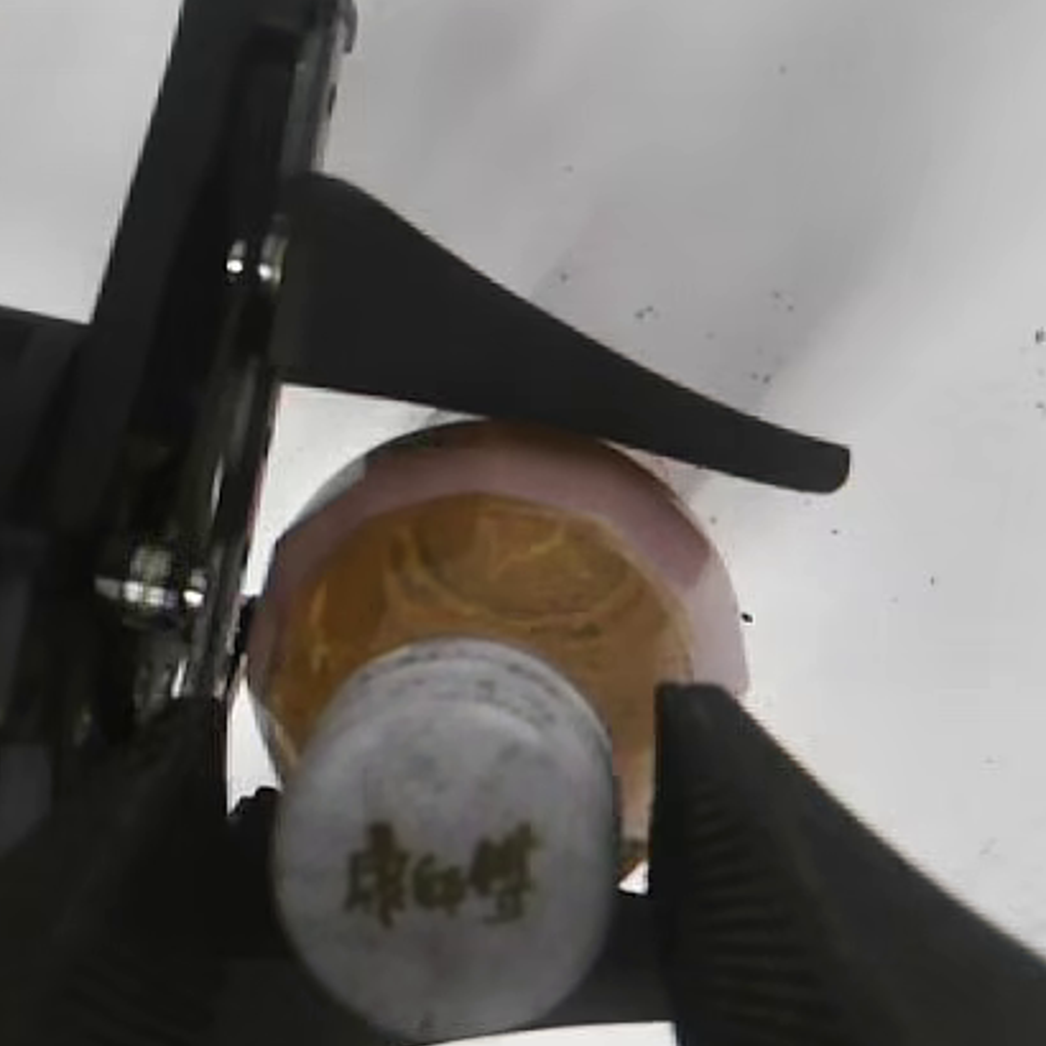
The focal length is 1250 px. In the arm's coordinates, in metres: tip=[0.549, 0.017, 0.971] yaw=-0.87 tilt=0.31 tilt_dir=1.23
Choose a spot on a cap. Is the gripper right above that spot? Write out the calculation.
Cap: at (445, 868)
Spot straight below the gripper: (443, 787)
Error right in the image ≈ 0.003 m
Error up in the image ≈ 0.002 m
Image right, in the arm's axes = (cos(yaw), sin(yaw)) = (cos(-0.87), sin(-0.87)) = (0.645, -0.764)
Image up, in the arm's axes = (-sin(yaw), cos(yaw)) = (0.764, 0.645)
Move = error right × image right + error up × image up = 0.003 × (0.645, -0.764) + 0.002 × (0.764, 0.645) = (0.003, -0.001) m
Goal = tip + move = (0.549, 0.017) + (0.003, -0.001) = (0.552, 0.016) m
Distance to move = √(0.003² + (-0.001)²) = 0.003 m
Lined up (within 0.02 m)? 0.003 < 0.02, so yes
